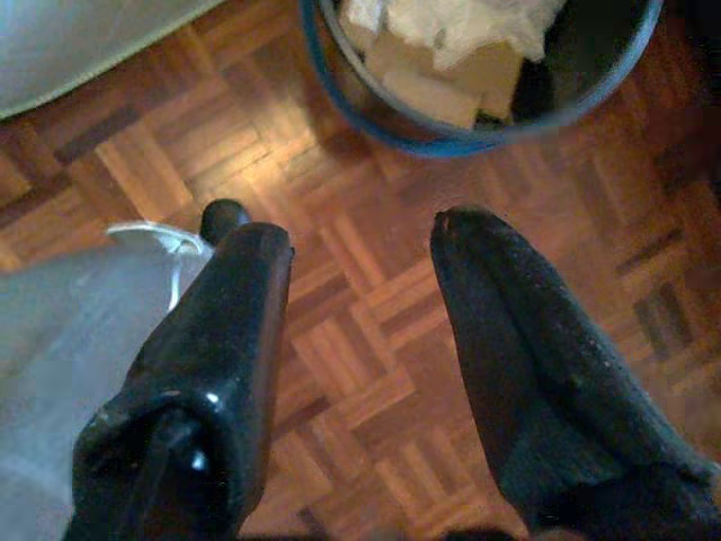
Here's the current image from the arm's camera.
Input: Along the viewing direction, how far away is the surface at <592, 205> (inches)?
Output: Somewhere near 27.6 inches.
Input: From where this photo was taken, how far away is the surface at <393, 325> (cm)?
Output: That's 69.6 centimeters.
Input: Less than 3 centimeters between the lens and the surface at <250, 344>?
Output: no
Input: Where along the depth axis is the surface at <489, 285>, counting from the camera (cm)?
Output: 7.1 centimeters or so.
